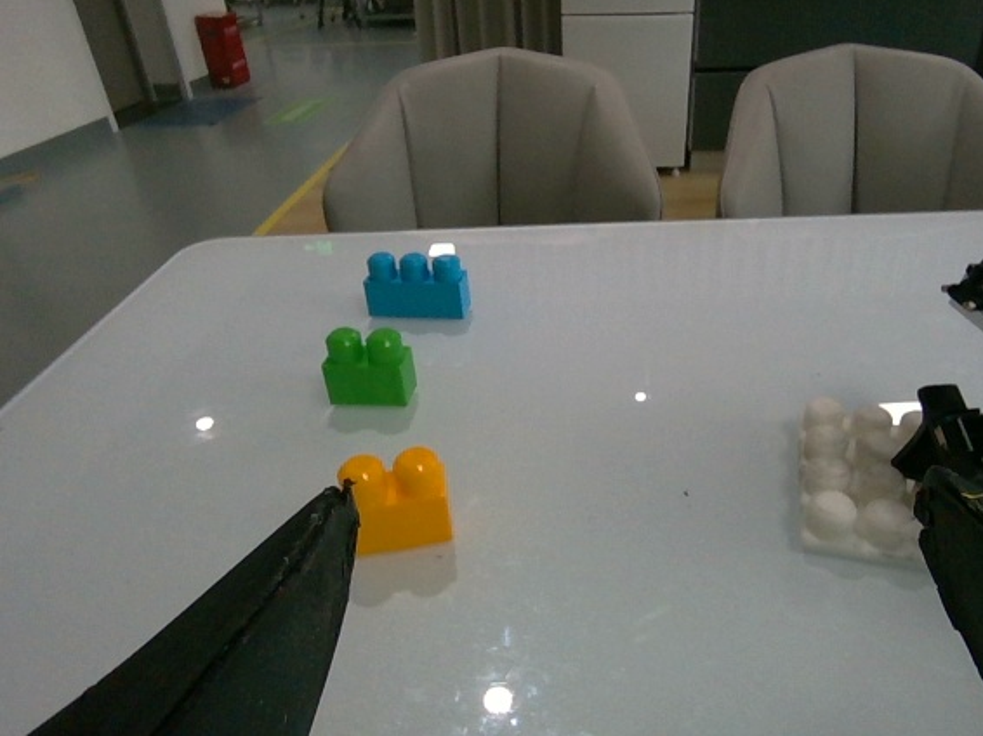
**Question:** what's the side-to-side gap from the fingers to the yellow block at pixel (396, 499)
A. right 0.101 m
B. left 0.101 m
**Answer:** B. left 0.101 m

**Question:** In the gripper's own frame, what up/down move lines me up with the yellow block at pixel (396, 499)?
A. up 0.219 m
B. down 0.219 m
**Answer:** B. down 0.219 m

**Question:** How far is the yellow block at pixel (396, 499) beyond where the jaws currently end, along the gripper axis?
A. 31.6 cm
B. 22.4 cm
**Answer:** B. 22.4 cm

